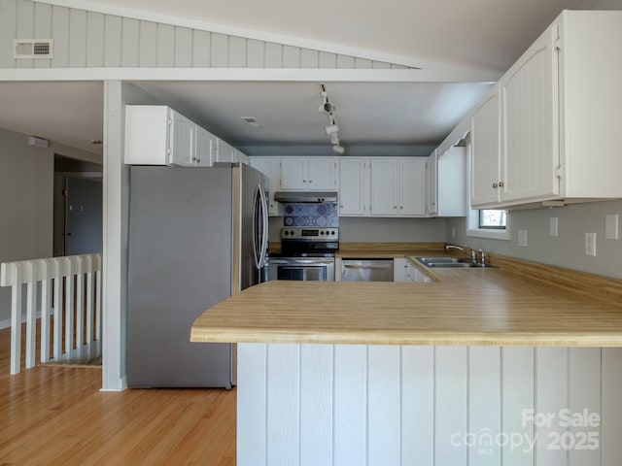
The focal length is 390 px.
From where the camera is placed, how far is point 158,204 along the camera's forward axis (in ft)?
9.39

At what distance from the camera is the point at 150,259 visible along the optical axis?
2852 mm

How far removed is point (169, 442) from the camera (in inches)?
85.1

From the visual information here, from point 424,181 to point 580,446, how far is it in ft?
12.2

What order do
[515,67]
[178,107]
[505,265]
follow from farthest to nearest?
1. [178,107]
2. [505,265]
3. [515,67]

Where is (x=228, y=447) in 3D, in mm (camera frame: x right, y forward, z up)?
(-449, 2115, -1173)

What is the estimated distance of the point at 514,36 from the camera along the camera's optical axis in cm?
234

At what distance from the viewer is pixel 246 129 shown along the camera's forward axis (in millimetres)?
4414

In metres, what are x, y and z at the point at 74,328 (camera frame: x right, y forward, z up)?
(-2.88, 4.71, -1.17)

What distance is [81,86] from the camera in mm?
2980

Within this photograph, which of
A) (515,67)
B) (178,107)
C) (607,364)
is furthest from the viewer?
(178,107)

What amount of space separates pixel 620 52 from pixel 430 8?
3.62ft

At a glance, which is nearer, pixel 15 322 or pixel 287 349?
pixel 287 349

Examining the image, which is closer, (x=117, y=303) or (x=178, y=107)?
(x=117, y=303)

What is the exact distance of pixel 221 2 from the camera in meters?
2.49

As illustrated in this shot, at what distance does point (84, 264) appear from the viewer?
11.6 feet

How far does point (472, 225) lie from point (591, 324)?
2.78 m

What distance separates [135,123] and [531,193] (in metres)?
2.62

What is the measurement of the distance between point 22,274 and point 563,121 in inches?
146

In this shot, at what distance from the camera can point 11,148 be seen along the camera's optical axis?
4641 millimetres

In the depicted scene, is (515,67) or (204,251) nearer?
(515,67)

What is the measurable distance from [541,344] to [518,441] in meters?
0.59

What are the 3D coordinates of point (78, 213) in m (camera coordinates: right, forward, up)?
(-3.95, 6.55, 0.34)
